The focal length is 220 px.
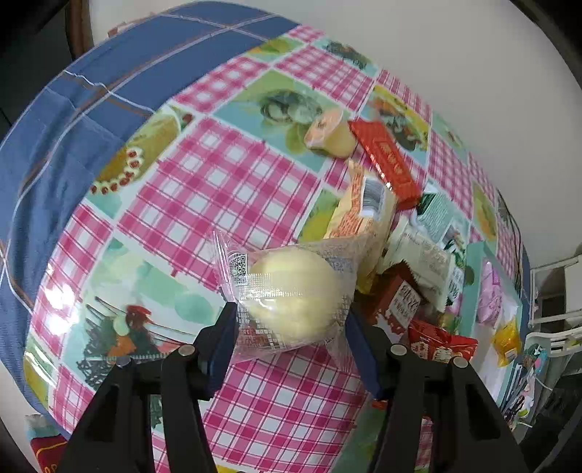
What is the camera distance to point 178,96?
164 millimetres

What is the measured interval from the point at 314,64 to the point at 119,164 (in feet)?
0.907

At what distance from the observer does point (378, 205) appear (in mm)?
159

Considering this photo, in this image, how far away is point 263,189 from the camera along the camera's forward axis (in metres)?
0.172

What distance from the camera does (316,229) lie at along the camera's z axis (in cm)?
17.9

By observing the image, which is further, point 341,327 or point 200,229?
point 200,229

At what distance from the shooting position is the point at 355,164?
17.5cm

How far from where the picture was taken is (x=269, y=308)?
102 mm

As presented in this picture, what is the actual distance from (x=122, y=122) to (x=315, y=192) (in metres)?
0.200

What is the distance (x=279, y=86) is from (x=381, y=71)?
0.776 feet

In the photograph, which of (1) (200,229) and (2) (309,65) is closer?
(1) (200,229)

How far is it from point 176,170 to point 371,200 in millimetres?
153

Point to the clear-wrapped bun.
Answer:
(291, 298)

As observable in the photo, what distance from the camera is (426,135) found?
274 mm

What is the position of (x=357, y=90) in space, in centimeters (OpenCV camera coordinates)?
(9.4, -22.3, 24.4)

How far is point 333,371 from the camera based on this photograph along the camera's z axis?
0.157 meters

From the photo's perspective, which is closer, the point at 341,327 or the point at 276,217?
the point at 341,327

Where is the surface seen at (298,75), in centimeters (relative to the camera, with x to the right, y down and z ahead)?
(1.0, -21.8, 21.7)
